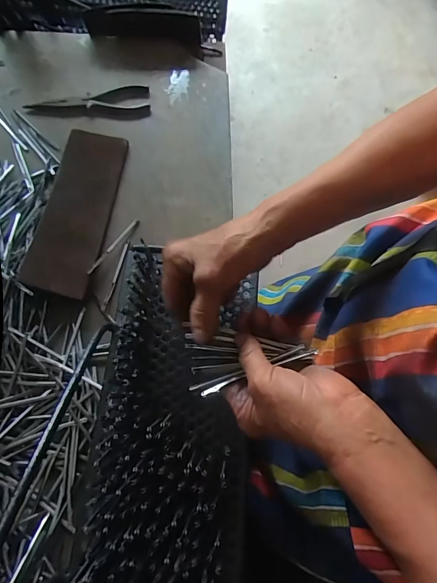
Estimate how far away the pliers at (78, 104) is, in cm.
57.7
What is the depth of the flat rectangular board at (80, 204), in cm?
50.8
